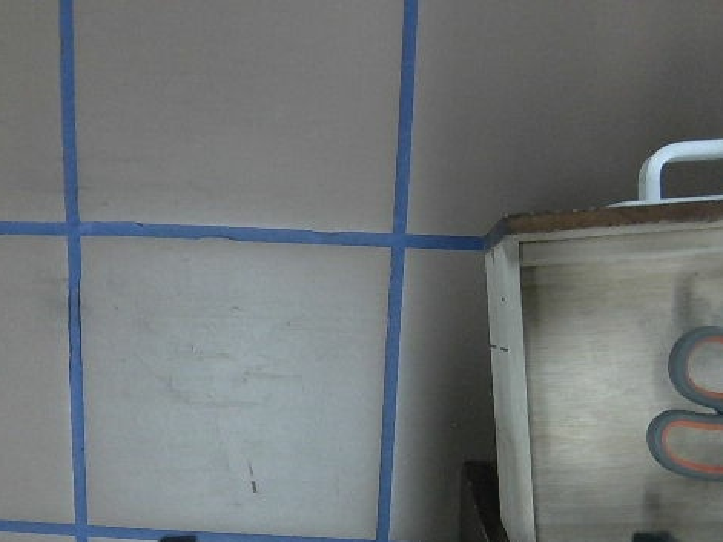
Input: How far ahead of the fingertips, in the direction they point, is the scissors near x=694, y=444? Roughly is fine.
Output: About 10 inches
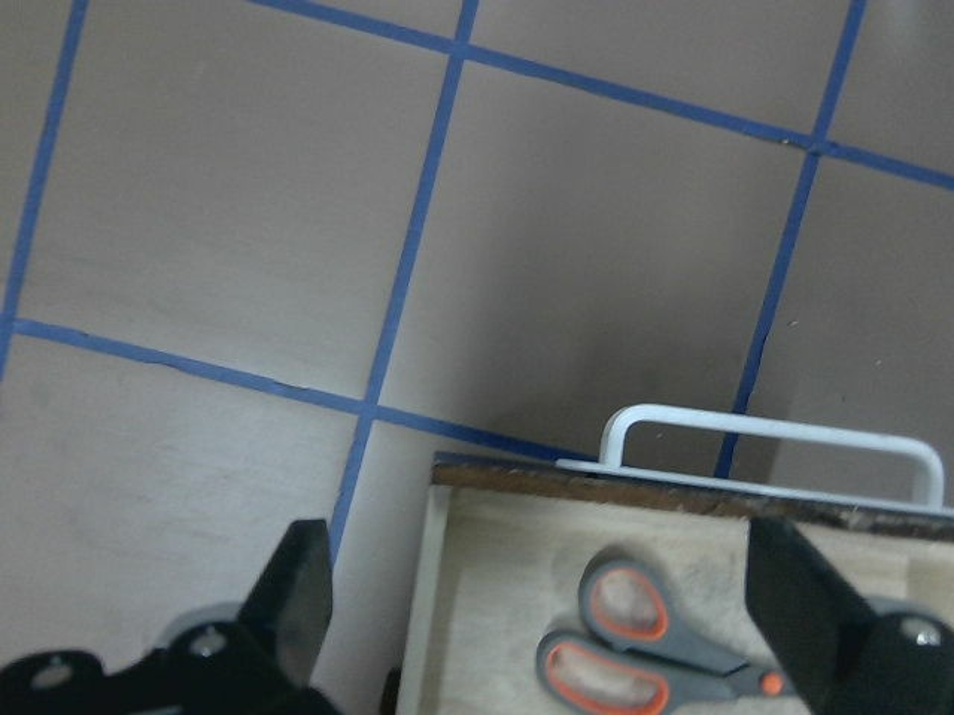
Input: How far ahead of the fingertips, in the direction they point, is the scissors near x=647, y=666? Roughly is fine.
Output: About 6 inches
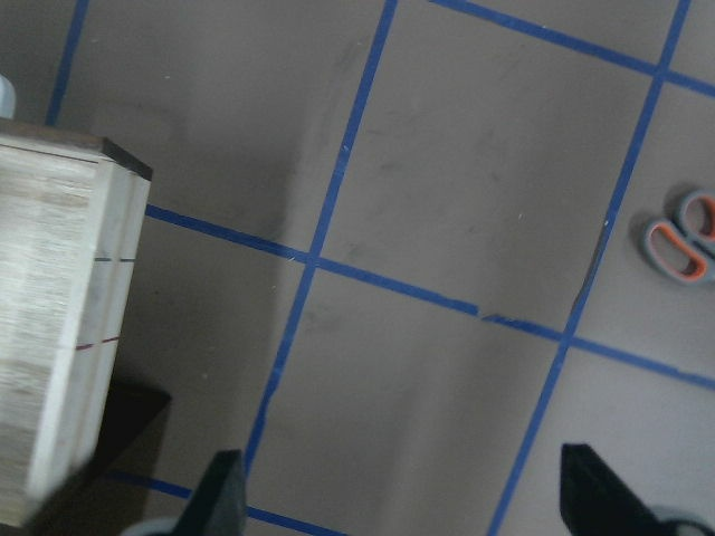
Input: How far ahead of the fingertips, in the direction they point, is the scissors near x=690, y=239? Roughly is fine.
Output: About 12 inches
